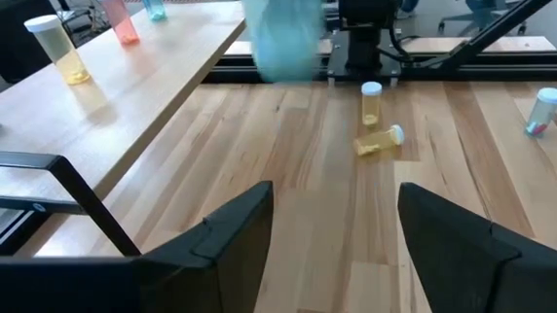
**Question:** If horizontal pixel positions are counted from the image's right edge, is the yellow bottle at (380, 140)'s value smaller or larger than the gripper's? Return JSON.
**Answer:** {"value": "smaller"}

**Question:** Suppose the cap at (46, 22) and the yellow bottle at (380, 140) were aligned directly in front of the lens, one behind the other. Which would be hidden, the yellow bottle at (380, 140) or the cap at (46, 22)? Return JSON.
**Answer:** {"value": "the yellow bottle"}

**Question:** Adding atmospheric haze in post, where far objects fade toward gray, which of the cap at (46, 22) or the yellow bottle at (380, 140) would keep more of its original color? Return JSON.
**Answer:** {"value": "the cap"}

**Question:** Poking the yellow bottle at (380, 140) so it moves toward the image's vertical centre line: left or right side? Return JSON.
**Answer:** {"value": "right"}

